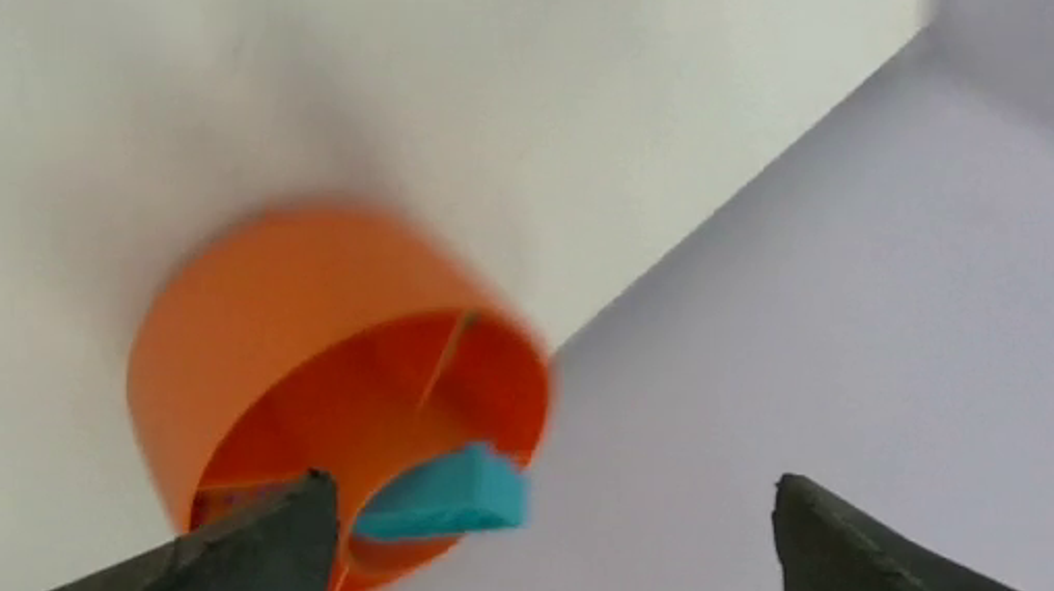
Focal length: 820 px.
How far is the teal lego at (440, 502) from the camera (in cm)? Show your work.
Actual span: about 2.7 cm
Edge pixels: (434, 459), (445, 535)
Span in pixels = sqrt((445 - 434)^2 + (535 - 459)^2) = 77 px
Depth = focal length * actual span / span in pixels = 820 * 2.7 / 77 = 28.8 cm
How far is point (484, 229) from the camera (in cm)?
38.4
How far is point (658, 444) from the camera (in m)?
0.492
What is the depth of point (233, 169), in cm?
28.7
